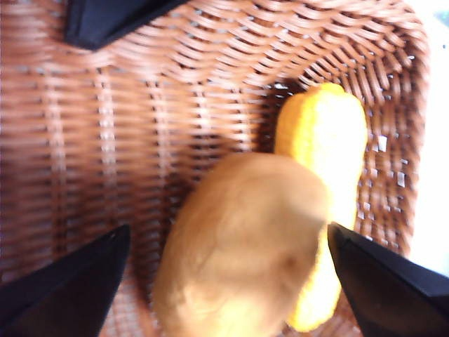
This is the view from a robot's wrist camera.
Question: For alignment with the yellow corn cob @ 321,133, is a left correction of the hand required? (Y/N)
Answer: N

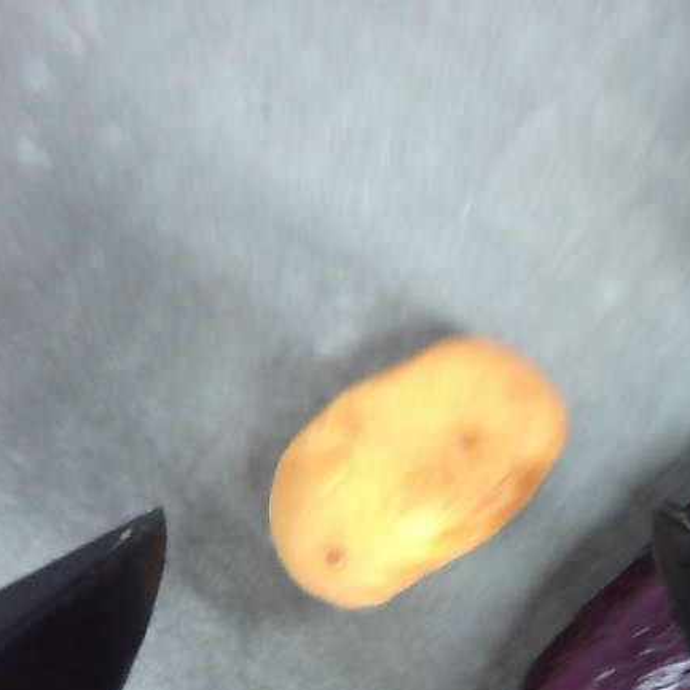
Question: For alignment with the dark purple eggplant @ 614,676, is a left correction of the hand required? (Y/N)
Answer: N

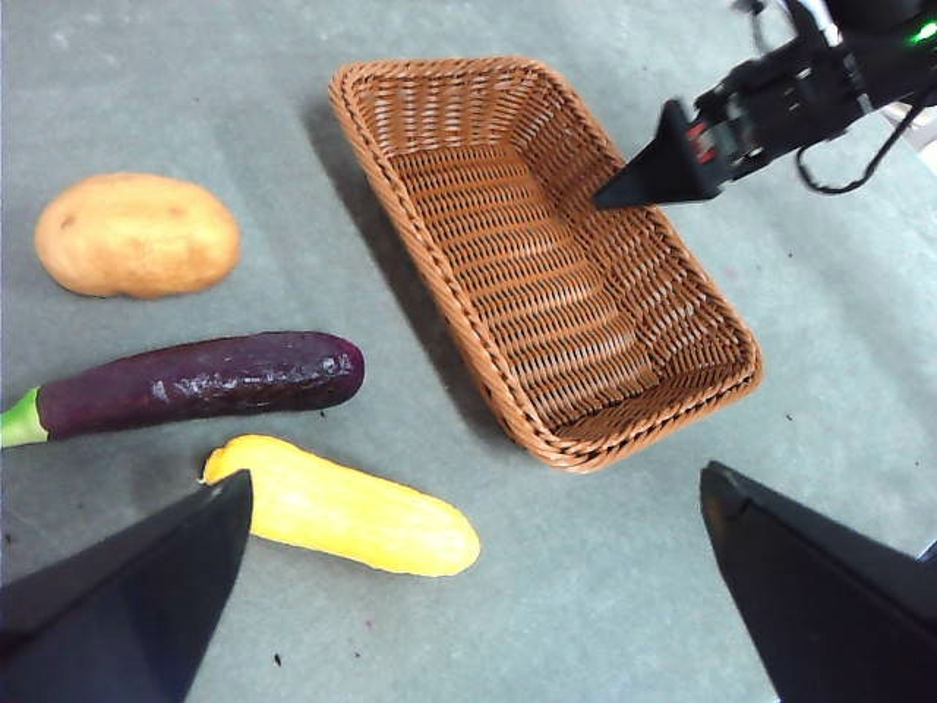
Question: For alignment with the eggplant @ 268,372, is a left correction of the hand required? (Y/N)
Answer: Y

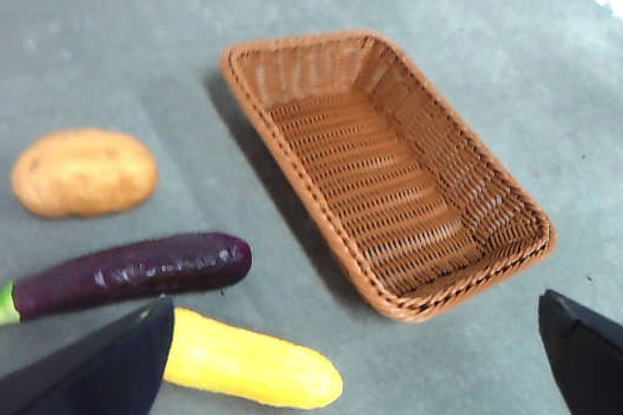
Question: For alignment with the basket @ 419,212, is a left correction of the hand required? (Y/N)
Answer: N

